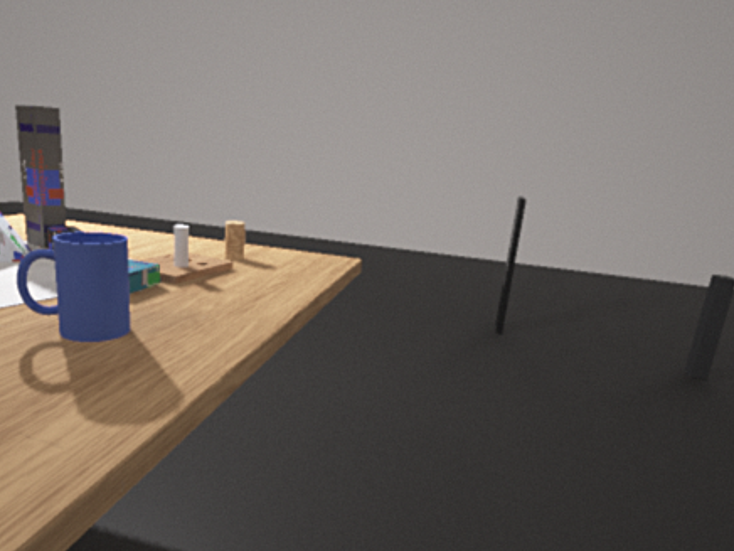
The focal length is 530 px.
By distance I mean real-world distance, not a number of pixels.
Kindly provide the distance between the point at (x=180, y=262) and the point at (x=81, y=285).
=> around 12.0 inches
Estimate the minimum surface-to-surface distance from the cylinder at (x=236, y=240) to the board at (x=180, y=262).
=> around 2.2 inches
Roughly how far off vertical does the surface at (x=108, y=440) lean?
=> around 90 degrees
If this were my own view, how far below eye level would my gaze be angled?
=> around 13 degrees
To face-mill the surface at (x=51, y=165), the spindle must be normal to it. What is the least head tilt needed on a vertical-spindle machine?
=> around 90 degrees
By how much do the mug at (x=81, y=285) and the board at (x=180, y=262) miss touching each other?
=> around 6.9 inches
